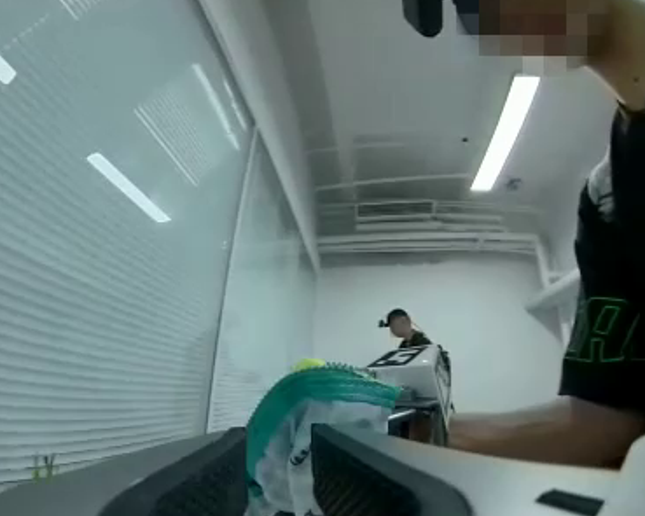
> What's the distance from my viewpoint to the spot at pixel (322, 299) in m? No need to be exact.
3.3 m or so.
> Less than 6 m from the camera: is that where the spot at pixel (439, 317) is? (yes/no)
yes
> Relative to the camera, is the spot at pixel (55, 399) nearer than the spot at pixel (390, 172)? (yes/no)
yes
